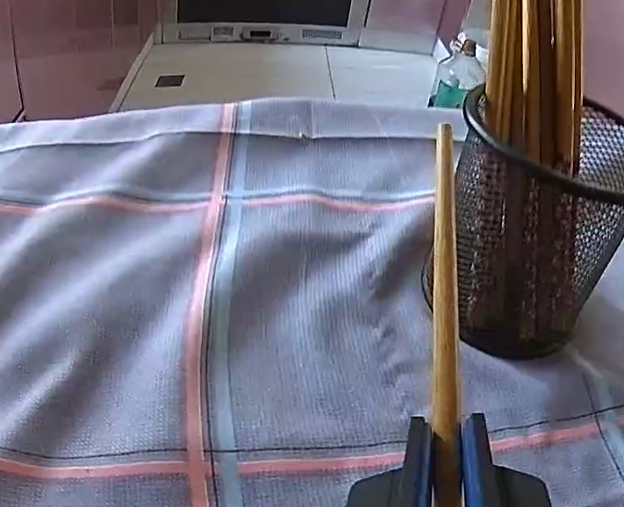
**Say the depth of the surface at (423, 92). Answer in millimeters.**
2073 mm.

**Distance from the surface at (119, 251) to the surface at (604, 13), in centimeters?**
125.6 cm.

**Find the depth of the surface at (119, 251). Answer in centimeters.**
25.0 cm.

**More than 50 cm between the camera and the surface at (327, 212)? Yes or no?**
No.

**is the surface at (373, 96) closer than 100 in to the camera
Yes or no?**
Yes.

